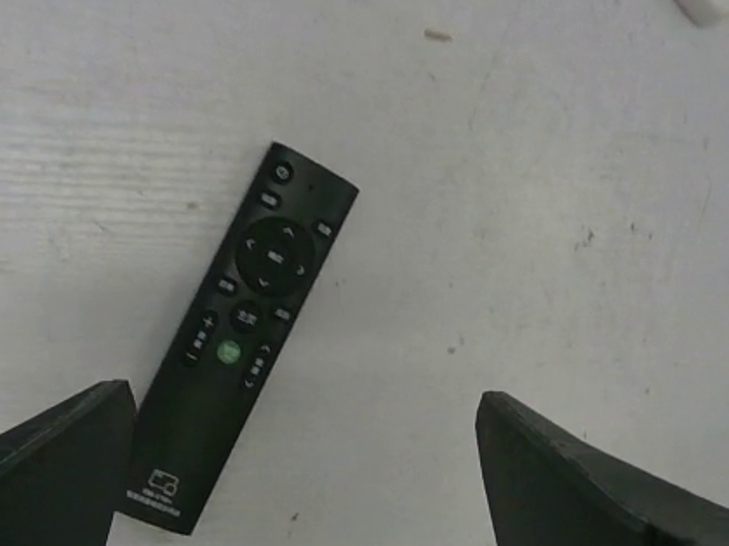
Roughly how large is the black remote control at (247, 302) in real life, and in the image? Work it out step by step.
Physical size ≈ 14.9 cm
Edges: (141, 519), (316, 163)
Size in the image = sqrt((316 - 141)^2 + (519 - 163)^2) = 397 px
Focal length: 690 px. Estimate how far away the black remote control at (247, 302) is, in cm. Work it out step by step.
Depth = focal length * physical size / size in the image = 690 * 14.9 / 397 = 25.9 cm
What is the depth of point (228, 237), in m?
0.256
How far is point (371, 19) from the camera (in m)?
0.275
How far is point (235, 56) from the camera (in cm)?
26.2
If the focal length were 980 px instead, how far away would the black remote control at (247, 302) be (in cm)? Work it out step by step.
Depth = focal length * physical size / size in the image = 980 * 14.9 / 397 = 36.8 cm
